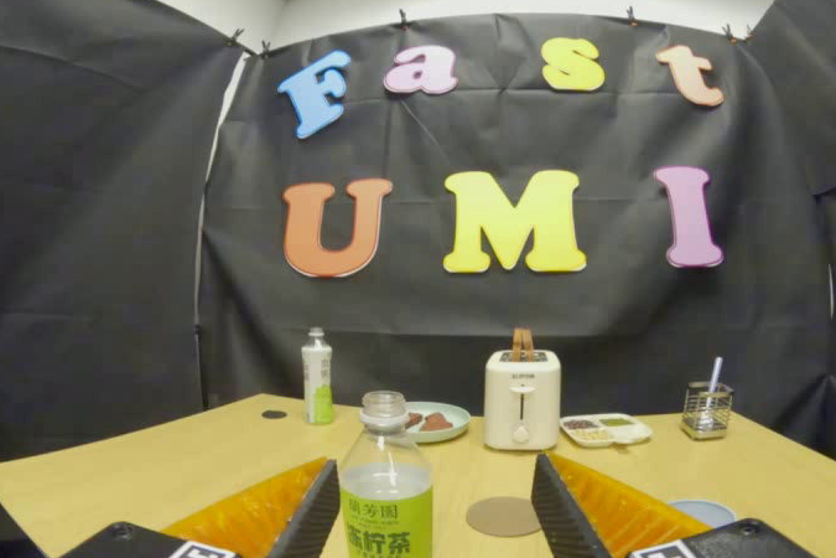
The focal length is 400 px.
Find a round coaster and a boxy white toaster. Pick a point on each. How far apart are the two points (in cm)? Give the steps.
Round coaster: at (504, 518), depth ≈ 36.4 cm
Boxy white toaster: at (520, 378), depth ≈ 59.4 cm
Difference across the image ≈ 14.3 cm
Depth difference = 59.4 − 36.4 = 23.0 cm
Distance = √(difference across the image² + depth difference²) = √(14.3² + 23.0²) = 27.1 cm
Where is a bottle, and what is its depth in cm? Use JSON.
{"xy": [388, 496], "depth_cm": 19.9}
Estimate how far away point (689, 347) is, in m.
0.83
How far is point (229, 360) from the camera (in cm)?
100.6
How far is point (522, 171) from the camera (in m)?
0.93
